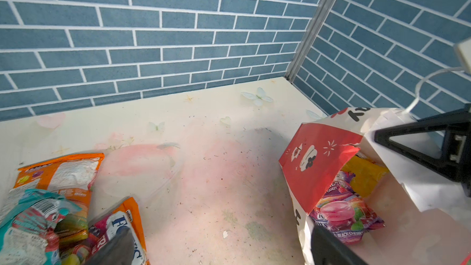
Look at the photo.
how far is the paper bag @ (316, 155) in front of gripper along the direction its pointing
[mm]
150 mm
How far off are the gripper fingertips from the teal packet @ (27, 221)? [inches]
10.5 in
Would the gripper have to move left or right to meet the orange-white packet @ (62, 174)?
left
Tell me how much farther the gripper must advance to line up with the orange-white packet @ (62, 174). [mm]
183 mm
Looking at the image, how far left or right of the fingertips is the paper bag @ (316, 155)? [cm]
13.7 cm right
